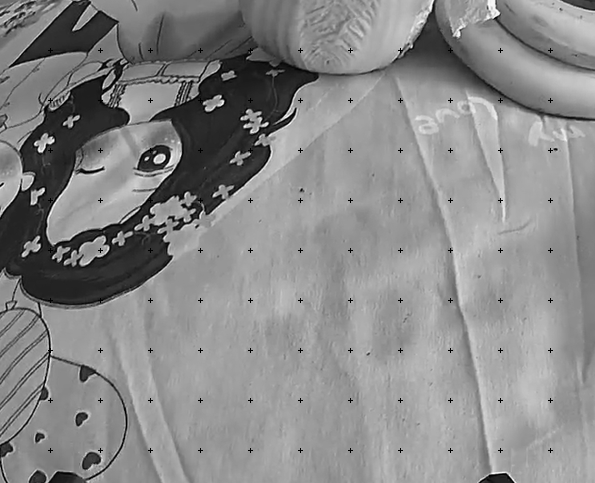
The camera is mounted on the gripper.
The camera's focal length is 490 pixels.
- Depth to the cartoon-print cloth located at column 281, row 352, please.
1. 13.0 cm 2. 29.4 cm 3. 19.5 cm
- 3. 19.5 cm
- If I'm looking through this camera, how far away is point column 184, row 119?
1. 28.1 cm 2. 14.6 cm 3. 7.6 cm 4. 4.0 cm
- 1. 28.1 cm
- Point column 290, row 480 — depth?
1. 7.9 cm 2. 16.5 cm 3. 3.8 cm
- 2. 16.5 cm
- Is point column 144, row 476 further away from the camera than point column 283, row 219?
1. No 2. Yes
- 1. No
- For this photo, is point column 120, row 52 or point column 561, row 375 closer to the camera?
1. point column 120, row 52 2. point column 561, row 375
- 2. point column 561, row 375
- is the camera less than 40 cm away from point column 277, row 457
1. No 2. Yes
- 2. Yes
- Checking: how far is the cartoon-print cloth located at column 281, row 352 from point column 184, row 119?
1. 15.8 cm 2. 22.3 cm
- 1. 15.8 cm
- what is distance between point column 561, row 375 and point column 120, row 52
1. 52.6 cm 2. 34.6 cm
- 2. 34.6 cm
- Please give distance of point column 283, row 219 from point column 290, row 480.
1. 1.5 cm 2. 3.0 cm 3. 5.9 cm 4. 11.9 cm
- 4. 11.9 cm
